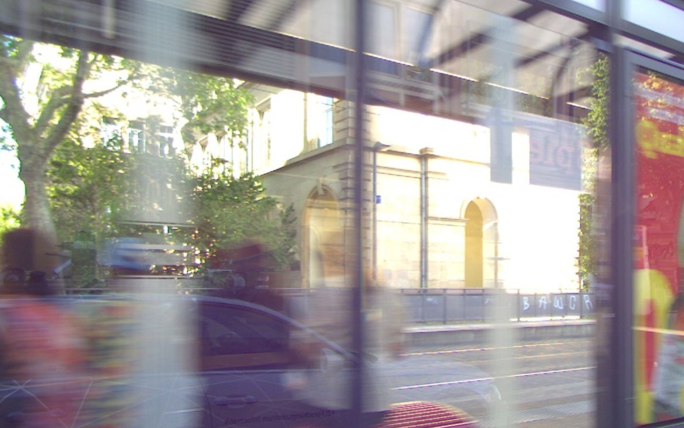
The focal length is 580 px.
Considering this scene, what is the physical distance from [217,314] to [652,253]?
2168 mm

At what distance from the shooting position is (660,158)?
294 cm

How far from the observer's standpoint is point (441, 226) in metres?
23.0

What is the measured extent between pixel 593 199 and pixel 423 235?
65.7 ft

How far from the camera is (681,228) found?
3.02 metres

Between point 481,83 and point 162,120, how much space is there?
4.19ft

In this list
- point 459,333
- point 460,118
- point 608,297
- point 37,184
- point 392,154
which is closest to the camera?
point 608,297

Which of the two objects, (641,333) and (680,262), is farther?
(680,262)

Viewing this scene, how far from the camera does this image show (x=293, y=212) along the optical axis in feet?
79.9

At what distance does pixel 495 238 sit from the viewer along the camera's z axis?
2.38m

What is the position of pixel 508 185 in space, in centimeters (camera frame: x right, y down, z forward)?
(70, -11, 243)

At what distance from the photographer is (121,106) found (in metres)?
1.67

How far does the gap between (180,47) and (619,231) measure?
7.01 feet

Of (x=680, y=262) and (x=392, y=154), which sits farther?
(x=392, y=154)

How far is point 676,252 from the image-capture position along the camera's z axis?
2976mm

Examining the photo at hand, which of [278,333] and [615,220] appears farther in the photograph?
[615,220]

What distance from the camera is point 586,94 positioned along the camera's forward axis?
282cm

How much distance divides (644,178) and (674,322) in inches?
29.0

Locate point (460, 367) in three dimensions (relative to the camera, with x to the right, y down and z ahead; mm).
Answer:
(1868, 2314, 8845)

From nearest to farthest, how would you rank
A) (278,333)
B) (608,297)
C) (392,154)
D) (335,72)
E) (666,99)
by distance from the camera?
(335,72) < (278,333) < (608,297) < (666,99) < (392,154)

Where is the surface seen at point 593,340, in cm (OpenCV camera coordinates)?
(121, 58, 270)

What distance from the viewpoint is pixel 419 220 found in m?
22.6

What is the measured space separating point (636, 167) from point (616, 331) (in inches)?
30.9
